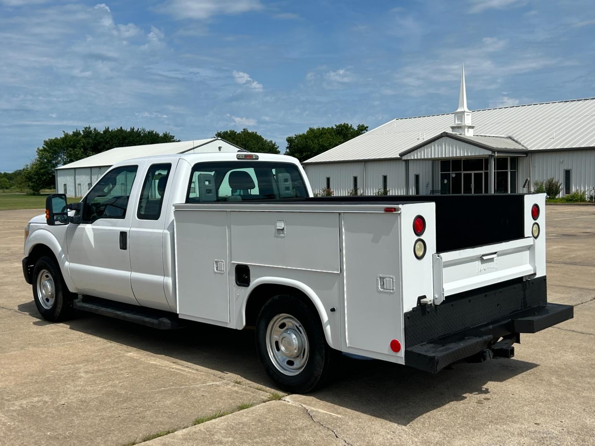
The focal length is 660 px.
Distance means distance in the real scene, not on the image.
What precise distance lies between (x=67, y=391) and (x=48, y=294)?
314 centimetres

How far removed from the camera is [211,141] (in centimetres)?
7050

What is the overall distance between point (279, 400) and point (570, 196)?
4199 centimetres

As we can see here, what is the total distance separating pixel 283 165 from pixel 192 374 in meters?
2.75

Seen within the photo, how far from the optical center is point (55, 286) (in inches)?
328

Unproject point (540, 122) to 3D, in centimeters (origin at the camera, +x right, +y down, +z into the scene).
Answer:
(1862, -770, 5025)

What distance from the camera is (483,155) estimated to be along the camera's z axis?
44.1 metres

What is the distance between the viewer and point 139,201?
701cm

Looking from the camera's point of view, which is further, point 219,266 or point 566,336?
point 566,336

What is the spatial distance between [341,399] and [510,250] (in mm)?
1996

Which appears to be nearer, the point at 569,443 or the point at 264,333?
the point at 569,443

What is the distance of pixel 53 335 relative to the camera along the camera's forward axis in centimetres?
790

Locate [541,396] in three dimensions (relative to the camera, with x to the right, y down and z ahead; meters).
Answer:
(2.04, 1.45, 5.48)

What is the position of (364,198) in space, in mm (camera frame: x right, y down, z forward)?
(767, -278, 7539)

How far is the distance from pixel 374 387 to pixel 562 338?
279 centimetres

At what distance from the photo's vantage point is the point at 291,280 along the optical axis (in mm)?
5398

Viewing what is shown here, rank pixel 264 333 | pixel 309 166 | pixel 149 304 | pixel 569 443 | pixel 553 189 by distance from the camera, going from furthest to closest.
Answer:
pixel 309 166, pixel 553 189, pixel 149 304, pixel 264 333, pixel 569 443

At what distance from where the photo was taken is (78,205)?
7828 millimetres

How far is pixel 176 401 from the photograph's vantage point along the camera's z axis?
545 centimetres

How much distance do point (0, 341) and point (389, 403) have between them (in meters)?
4.82

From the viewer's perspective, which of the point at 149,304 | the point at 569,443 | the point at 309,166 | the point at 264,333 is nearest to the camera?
the point at 569,443

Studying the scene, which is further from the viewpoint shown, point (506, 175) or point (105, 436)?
point (506, 175)

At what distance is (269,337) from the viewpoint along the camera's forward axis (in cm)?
575
